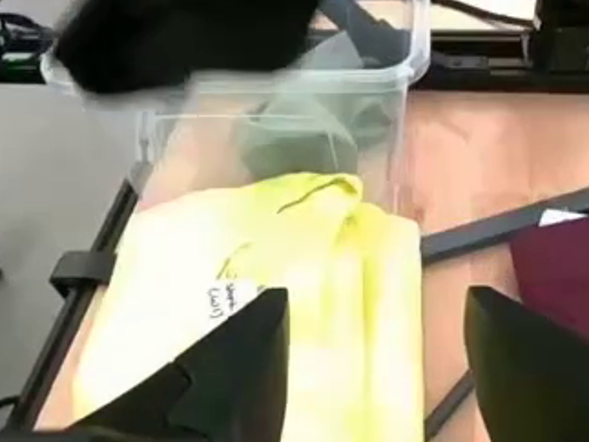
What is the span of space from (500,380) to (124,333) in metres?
0.33

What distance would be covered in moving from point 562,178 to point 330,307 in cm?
23.8

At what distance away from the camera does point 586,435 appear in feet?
0.21

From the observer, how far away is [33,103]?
6.770 feet

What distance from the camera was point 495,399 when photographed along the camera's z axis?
0.09 meters

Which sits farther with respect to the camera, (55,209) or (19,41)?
(55,209)

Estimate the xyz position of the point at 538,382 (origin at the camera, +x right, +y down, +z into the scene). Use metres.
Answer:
(0.031, 0.021, 0.074)

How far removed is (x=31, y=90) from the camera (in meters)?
2.11

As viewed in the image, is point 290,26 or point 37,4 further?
point 37,4

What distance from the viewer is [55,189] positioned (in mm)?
1757

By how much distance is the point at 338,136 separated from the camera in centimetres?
40.1

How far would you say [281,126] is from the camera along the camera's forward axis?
39.9 cm

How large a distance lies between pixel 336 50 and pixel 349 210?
7.54 inches

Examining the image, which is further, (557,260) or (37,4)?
(37,4)

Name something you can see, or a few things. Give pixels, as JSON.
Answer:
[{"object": "thin grey hanger", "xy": [516, 225]}]

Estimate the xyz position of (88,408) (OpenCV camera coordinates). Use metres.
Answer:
(-0.122, 0.111, 0.354)

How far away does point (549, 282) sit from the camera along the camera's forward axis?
1.231ft

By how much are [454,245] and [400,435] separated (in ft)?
0.51
